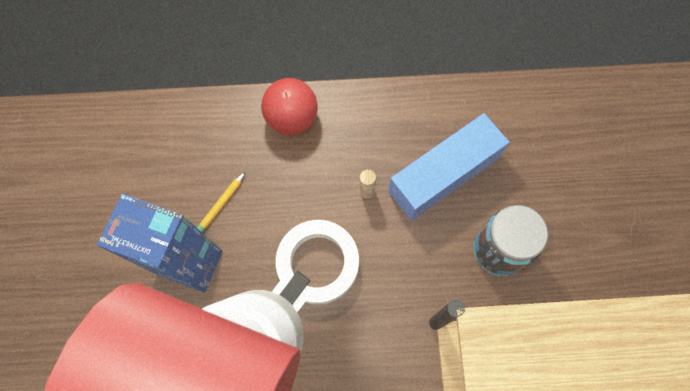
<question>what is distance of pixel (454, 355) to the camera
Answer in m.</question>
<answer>0.768 m</answer>
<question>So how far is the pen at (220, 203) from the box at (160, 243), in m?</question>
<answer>0.214 m</answer>
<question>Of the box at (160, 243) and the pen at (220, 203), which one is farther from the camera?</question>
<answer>the pen</answer>
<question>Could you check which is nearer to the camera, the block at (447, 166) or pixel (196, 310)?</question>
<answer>pixel (196, 310)</answer>
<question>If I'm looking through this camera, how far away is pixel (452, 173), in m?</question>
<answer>0.789 m</answer>
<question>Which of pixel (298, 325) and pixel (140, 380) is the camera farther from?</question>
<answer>pixel (298, 325)</answer>
